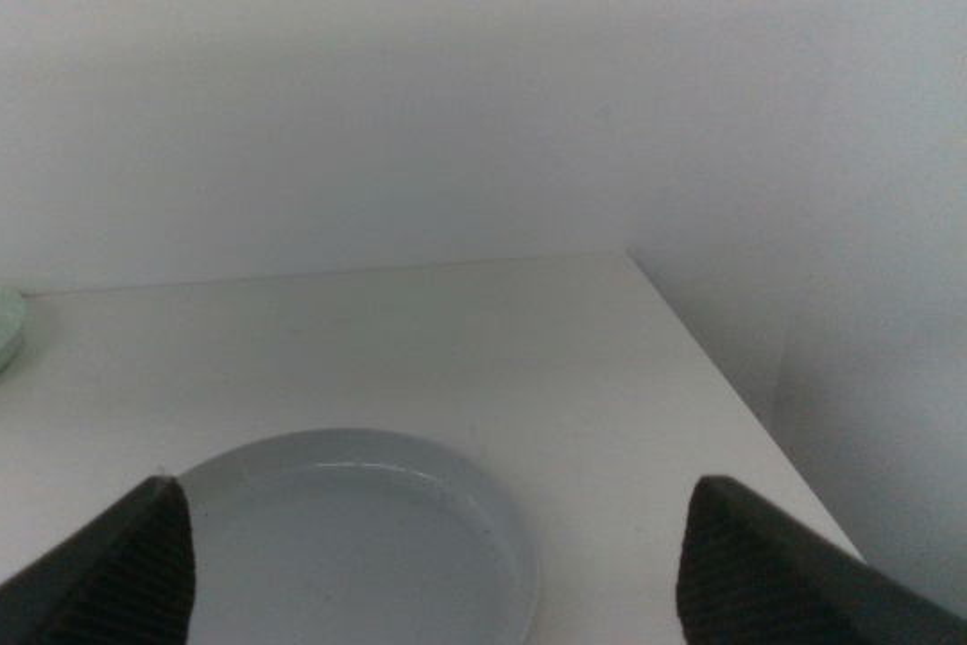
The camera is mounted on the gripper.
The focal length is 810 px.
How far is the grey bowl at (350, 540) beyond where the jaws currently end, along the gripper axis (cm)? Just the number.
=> 21.2
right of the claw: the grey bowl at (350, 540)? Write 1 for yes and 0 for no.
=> 0
